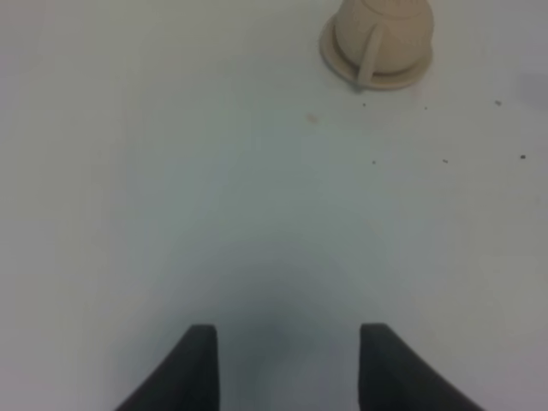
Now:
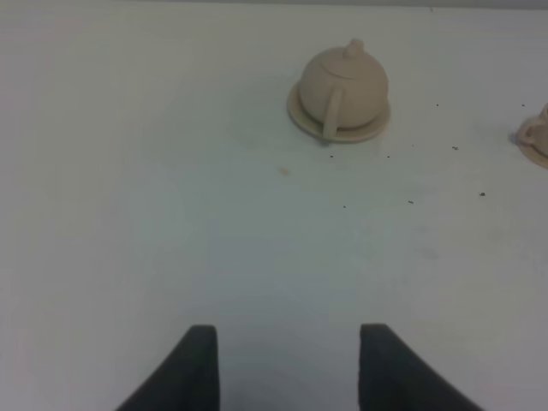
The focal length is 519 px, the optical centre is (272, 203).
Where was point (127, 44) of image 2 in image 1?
out of view
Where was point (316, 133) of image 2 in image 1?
[350, 77]
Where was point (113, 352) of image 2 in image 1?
[127, 298]
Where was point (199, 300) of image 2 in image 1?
[216, 251]
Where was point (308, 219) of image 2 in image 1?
[335, 172]
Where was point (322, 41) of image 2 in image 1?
out of view
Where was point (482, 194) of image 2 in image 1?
[522, 157]
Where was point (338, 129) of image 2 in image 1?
[375, 74]
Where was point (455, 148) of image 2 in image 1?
[499, 102]
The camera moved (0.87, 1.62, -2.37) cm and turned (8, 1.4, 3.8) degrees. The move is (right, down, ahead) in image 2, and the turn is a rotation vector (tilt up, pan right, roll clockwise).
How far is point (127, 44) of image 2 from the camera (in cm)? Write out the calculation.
In image 1: out of view, so can't triangulate
Depth ≈ 55.7 cm
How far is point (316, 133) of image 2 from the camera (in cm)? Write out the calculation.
In image 1: (350, 77)
Lens distortion: small
With the camera's turn undone = (350, 77) rotated by (-8, -1.4, -3.8) degrees = (329, 148)
Shift in y = 148 - 133 = 15 px
Pixels from centre = 148 - 203 = -55 px
Depth = (focal length · move down - pixels from centre · move ahead) / shift = (519 · 1.62 - (-55) · (-2.37)) / 15 = (840.78 - 130.35) / 15 = 710.43 / 15 = 47.4 cm
